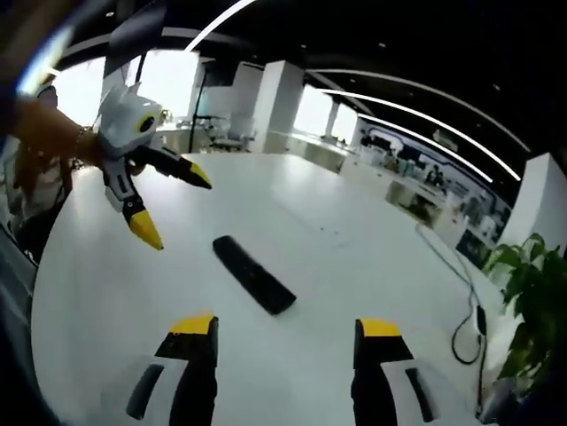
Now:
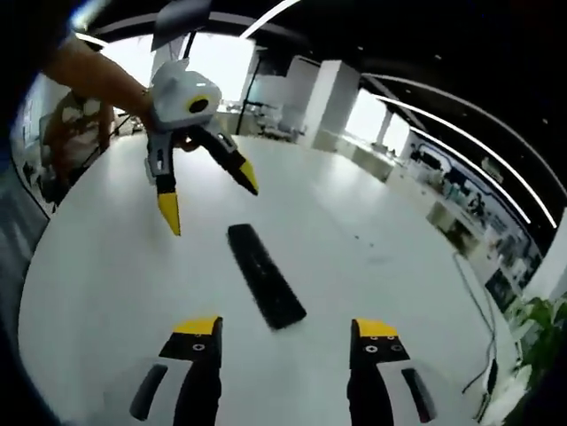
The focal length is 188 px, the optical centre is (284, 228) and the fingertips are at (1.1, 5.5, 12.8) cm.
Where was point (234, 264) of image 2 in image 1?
[223, 269]
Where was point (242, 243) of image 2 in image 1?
[227, 252]
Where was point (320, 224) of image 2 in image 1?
[287, 223]
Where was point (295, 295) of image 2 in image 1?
[283, 285]
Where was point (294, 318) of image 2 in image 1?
[285, 303]
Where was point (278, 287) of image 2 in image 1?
[267, 282]
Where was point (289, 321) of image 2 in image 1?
[282, 306]
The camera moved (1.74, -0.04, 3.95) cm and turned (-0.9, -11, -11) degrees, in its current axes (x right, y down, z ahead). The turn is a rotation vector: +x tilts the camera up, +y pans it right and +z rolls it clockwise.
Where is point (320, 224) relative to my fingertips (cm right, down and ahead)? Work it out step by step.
Match in image 1: (287, 223)
Lens distortion: small
With the camera's turn undone = (287, 223) rotated by (0.9, 11, 11) degrees = (325, 224)
Disparity in x = 325 - 320 = 5 px, too small to triangulate
Depth by eye: about 35.1 cm
Right of the camera: about 6.7 cm
Down from the camera: about -0.9 cm
From the fingertips = (right, down, depth) - fingertips = (6.7, -0.9, 35.1) - (1.1, 5.5, 12.8) = (5.6, -6.4, 22.3) cm
Is that point where the fingertips would close? no
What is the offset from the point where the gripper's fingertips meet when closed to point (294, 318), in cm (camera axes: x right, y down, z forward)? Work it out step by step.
Match in image 1: (285, 303)
Lens distortion: too large to triangulate
Depth by eye: about 17.6 cm
Right of the camera: about 1.0 cm
Down from the camera: about 9.1 cm
From the fingertips = (right, down, depth) - fingertips = (1.0, 9.1, 17.6) - (1.1, 5.5, 12.8) = (-0.1, 3.6, 4.8) cm
Is that point where the fingertips would close? no
